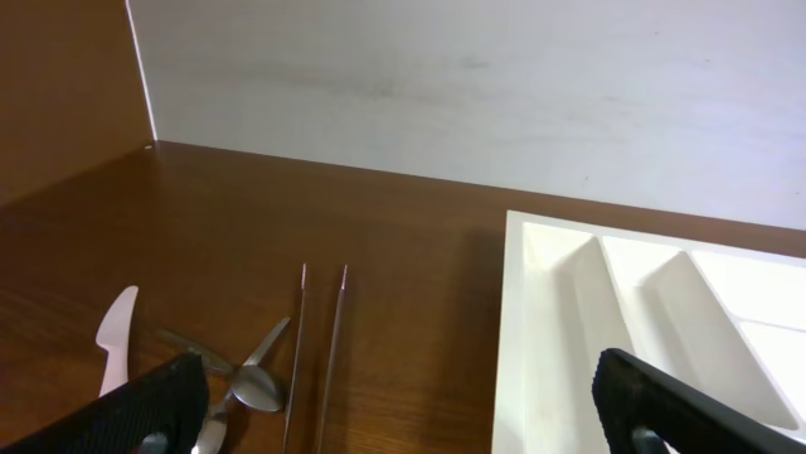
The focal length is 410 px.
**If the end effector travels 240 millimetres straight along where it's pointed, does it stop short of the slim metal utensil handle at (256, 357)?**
Nope

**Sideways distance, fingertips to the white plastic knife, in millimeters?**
Probably 228 millimetres to the left.

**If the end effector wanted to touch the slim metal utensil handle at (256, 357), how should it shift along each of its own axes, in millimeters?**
Move 111 millimetres to the left, 151 millimetres down and 163 millimetres forward.

